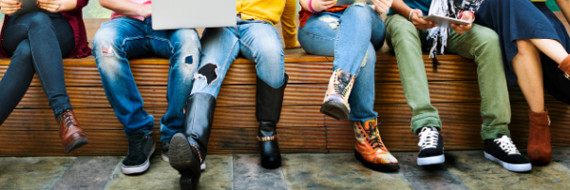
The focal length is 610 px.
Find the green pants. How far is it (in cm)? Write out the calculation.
Position in the image: (464, 47)
Edge pixels: (387, 36), (509, 106)
Apparent size = √((509 − 387)² + (106 − 36)²) = 141 px
True size ≈ 59.1 cm
Depth = focal length × true size ÷ apparent size = 610 × 59.1 ÷ 141 = 255.7 cm
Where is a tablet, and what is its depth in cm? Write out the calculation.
Position in the image: (446, 21)
Edge pixels: (422, 17), (470, 23)
Apparent size = √((470 − 422)² + (23 − 17)²) = 48 px
True size ≈ 19.8 cm
Depth = focal length × true size ÷ apparent size = 610 × 19.8 ÷ 48 = 251.6 cm
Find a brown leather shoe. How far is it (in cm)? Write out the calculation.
Position in the image: (539, 138)
Edge pixels: (539, 112), (540, 163)
Apparent size = √((540 − 539)² + (163 − 112)²) = 51 px
True size ≈ 21.5 cm
Depth = focal length × true size ÷ apparent size = 610 × 21.5 ÷ 51 = 257.2 cm
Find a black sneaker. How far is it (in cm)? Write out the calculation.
Position in the image: (505, 154)
Edge pixels: (485, 140), (529, 170)
Apparent size = √((529 − 485)² + (170 − 140)²) = 53 px
True size ≈ 22.0 cm
Depth = focal length × true size ÷ apparent size = 610 × 22.0 ÷ 53 = 253.2 cm
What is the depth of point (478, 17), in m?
2.729
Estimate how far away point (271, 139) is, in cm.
254.8
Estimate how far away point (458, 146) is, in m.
2.772
